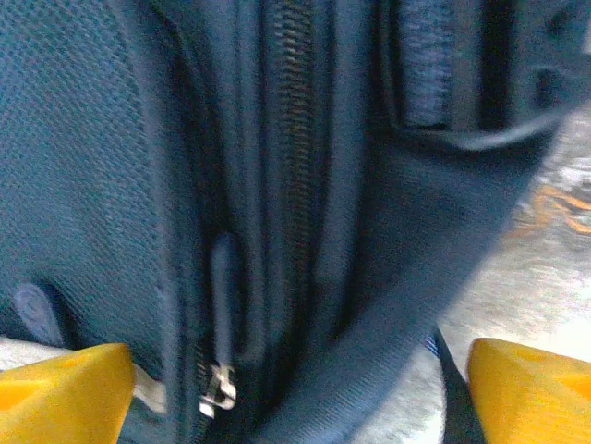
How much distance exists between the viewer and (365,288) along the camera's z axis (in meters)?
0.085

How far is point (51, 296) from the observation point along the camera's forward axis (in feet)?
0.338

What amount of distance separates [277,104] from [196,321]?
5.2cm

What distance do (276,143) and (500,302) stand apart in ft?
0.260

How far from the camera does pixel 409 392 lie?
0.120 metres

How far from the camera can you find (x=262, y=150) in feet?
0.255

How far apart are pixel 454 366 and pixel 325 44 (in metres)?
0.098

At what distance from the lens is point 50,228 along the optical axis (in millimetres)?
93

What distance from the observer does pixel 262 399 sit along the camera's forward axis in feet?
0.311

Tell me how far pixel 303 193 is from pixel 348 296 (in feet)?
0.089

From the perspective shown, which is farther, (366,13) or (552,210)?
(552,210)

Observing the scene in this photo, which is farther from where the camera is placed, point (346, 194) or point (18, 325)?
point (18, 325)

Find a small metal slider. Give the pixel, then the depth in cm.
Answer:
(221, 387), 9.2 cm

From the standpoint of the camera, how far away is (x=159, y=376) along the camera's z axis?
0.309ft

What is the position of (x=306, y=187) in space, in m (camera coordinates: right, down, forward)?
(0.002, -0.008, 0.081)

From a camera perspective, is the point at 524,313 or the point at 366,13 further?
the point at 524,313

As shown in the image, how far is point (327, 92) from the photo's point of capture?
7.4cm

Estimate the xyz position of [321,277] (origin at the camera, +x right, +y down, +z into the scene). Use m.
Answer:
(0.006, 0.013, 0.086)
